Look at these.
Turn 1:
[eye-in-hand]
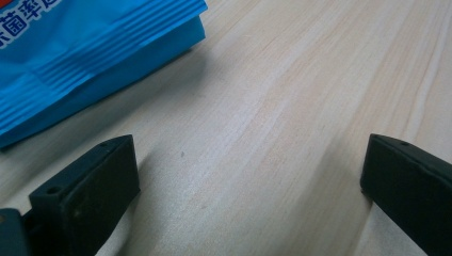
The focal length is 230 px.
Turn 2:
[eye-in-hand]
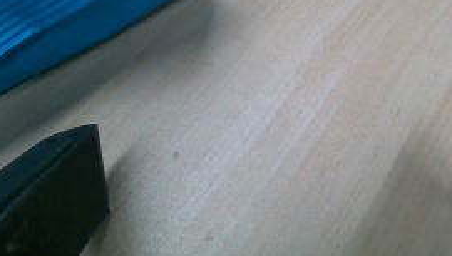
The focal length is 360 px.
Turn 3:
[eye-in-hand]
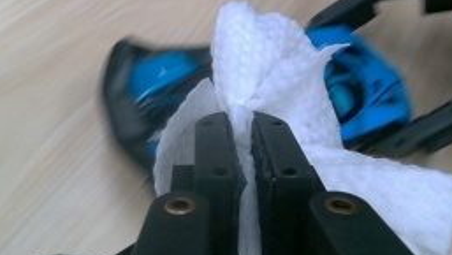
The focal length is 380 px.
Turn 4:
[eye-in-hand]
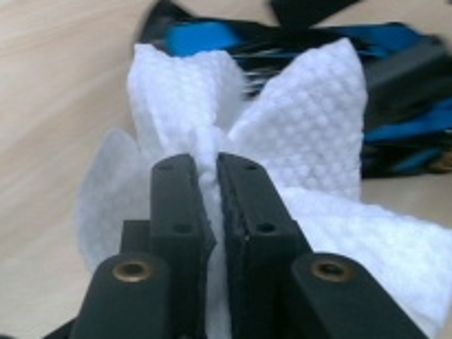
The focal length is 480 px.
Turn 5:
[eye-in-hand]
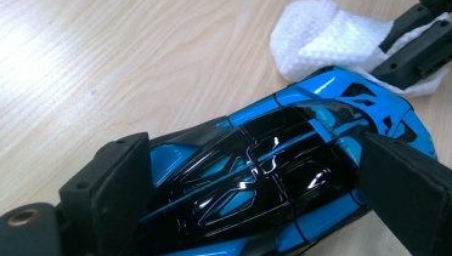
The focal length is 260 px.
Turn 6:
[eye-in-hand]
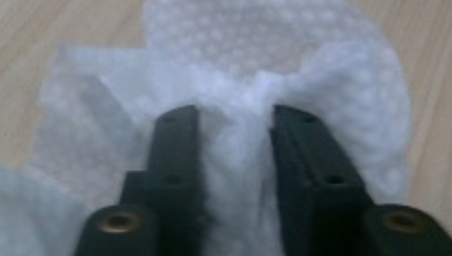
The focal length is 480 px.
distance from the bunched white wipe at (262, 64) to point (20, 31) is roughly 7.1 centimetres
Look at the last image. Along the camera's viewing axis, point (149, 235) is 6.5 centimetres out.
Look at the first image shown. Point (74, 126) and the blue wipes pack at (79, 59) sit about 4.0 centimetres from each other.
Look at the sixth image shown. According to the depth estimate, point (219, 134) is 9.7 centimetres from the camera.
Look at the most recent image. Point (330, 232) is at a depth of 7.5 centimetres.
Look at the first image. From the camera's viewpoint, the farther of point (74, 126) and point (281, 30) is point (281, 30).
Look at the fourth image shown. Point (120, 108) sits 18.1 centimetres from the camera.
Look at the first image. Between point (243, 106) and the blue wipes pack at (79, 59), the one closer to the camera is the blue wipes pack at (79, 59).
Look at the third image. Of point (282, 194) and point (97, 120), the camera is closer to point (282, 194).
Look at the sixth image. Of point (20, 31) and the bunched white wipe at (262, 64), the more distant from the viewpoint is point (20, 31).
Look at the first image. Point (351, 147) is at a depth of 10.5 centimetres.
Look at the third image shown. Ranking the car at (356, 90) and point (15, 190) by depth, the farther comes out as the car at (356, 90).
